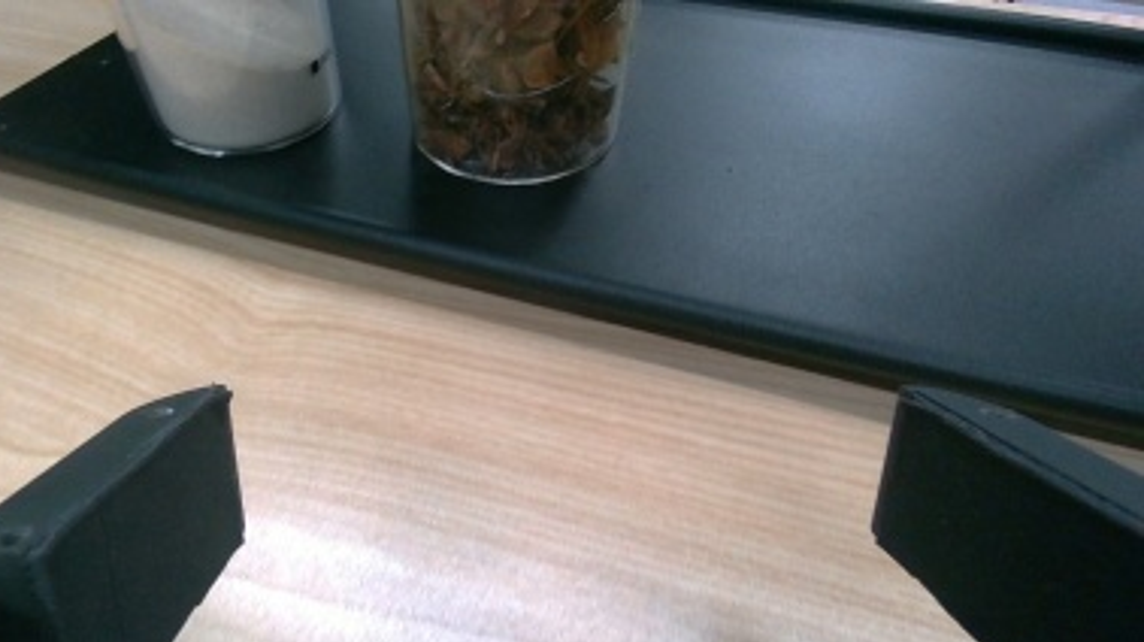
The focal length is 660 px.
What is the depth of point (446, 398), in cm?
14.8
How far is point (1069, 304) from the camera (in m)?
0.157
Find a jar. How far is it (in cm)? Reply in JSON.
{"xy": [231, 62], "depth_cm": 17.7}
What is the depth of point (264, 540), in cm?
12.6
